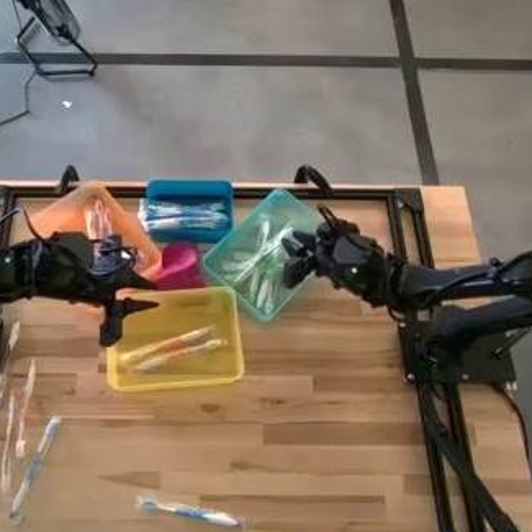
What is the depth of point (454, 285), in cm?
78.1
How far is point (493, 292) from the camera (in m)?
0.751
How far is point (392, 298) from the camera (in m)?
0.843
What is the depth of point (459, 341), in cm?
89.3
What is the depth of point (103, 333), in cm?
81.1
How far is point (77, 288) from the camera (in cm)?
80.1
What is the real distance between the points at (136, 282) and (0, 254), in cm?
22.7
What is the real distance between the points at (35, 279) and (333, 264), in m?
0.506
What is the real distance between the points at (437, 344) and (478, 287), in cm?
19.4
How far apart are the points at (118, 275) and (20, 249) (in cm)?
15.3
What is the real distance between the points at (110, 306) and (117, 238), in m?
0.115
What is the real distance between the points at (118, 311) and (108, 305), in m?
0.024
